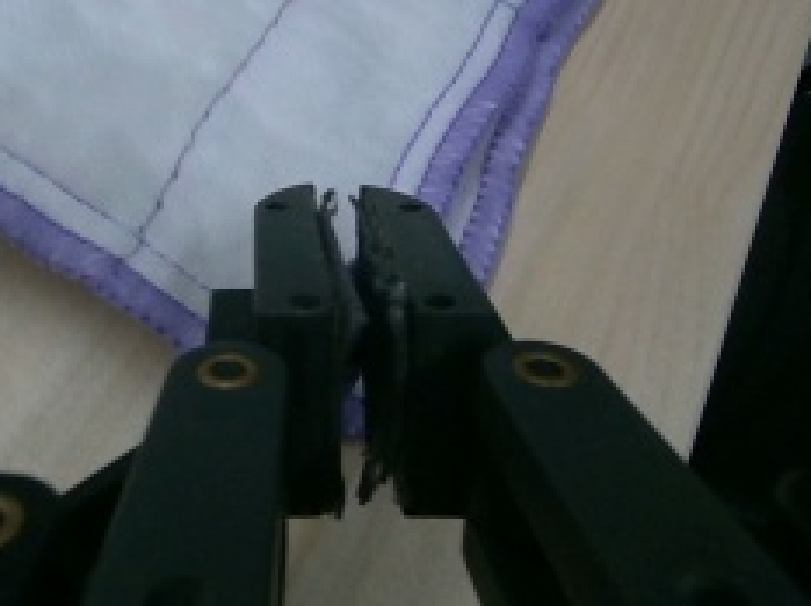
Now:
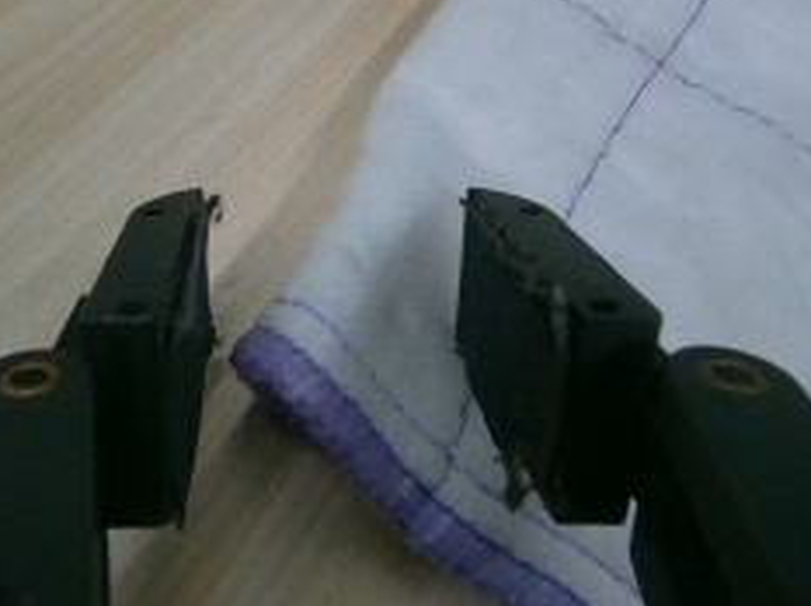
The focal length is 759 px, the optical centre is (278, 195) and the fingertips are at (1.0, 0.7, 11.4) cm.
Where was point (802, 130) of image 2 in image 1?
out of view
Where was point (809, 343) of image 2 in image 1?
[235, 21]
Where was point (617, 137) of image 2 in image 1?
out of view
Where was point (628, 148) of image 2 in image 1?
out of view
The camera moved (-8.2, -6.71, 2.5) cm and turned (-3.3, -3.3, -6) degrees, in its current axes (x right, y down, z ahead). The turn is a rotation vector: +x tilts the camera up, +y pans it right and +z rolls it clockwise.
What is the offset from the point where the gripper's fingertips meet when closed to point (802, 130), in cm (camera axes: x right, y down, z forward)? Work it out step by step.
In image 1: out of view, so can't triangulate
Depth ≈ 14.3 cm
Right of the camera = (x − centre x) × depth / focal length = (802 − 278) × 14.3 / 759 = 9.9 cm
Down from the camera = (y − centre y) × depth / focal length = (130 − 195) × 14.3 / 759 = -1.2 cm
Offset = (right, down, depth) − fingertips = (9.9, -1.2, 14.3) − (1.0, 0.7, 11.4) = (8.9, -1.9, 2.9) cm
Between the fingers? no
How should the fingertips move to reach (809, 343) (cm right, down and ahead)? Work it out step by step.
In image 1: (235, 21)
Lens distortion: small
Without the rotation = (235, 21) rotated by (3.3, 3.3, 6) degrees = (299, -27)
Parallax in x = 299 − 809 = -510 px
Pixels from centre = 299 − 278 = 21 px
Depth = (focal length × move right − pixels from centre × move ahead) / parallax = (759 × (-8.2) − 21 × 2.5) / (-510) = (-6223.8 − 52.5) / (-510) = -6276.3 / (-510) = 12.3 cm
Right of the camera = (x − centre x) × depth / focal length = (809 − 278) × 12.3 / 759 = 8.6 cm
Down from the camera = (y − centre y) × depth / focal length = (343 − 195) × 12.3 / 759 = 2.4 cm
Offset = (right, down, depth) − fingertips = (8.6, 2.4, 12.3) − (1.0, 0.7, 11.4) = (7.6, 1.7, 0.9) cm
Between the fingers? no
